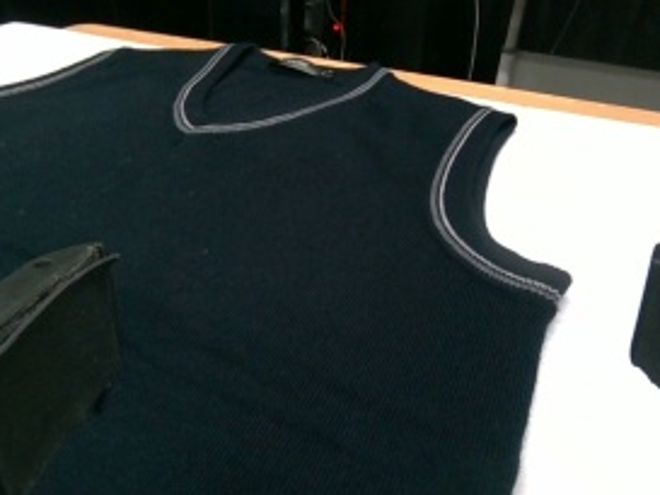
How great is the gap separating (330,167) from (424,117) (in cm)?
10.4

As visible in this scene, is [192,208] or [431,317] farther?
[192,208]

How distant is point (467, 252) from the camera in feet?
0.814

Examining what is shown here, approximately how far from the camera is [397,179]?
30.5 cm

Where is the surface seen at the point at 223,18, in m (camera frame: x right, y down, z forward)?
(-0.308, -0.666, 1.516)

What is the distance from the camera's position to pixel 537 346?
20.3 cm

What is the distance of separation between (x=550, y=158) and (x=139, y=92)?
31.0cm

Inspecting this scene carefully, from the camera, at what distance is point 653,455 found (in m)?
0.171

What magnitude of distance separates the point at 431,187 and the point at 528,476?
17.0 centimetres

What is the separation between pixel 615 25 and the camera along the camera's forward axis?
1486 mm

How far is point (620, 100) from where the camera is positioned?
4.979 feet

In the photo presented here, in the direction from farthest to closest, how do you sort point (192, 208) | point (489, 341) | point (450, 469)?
point (192, 208), point (489, 341), point (450, 469)

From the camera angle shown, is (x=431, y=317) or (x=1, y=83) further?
(x=1, y=83)

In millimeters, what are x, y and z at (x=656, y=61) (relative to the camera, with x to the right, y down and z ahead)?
(929, -530, 1482)

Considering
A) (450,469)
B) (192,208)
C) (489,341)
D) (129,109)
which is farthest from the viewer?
(129,109)

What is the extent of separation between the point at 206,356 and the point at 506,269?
0.136 metres

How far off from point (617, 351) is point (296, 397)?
0.129m

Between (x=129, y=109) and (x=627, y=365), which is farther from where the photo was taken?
(x=129, y=109)

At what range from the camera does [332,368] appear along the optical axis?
19.4cm

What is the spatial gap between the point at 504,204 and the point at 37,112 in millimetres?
326

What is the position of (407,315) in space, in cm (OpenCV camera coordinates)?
(3.2, 2.8, 21.7)

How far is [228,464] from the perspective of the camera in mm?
163

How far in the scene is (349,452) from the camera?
167 millimetres
